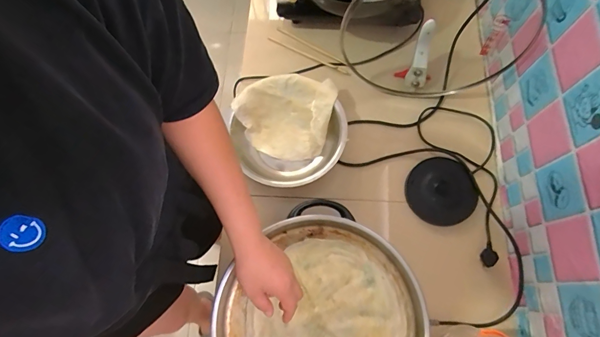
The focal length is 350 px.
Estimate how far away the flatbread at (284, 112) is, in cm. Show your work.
Edges: (230, 107), (333, 107)
Actual size ≈ 23.3 cm
Size in the image = 333 - 230 = 103 px
Depth = focal length · actual size / size in the image = 350 · 23.3 / 103 = 79.2 cm
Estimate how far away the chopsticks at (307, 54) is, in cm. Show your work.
Edges: (271, 37), (348, 74)
Actual size ≈ 21.4 cm
Size in the image = √((348 - 271)² + (74 - 37)²) = 85 px
Depth = focal length · actual size / size in the image = 350 · 21.4 / 85 = 88.1 cm
